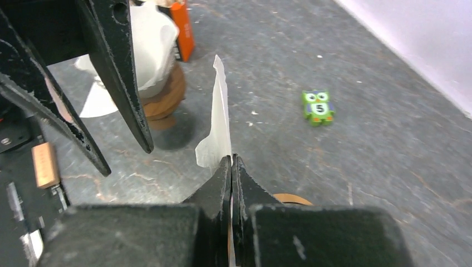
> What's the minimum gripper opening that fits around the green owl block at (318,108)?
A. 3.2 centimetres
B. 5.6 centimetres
B.
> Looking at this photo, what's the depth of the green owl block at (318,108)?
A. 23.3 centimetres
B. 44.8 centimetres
B.
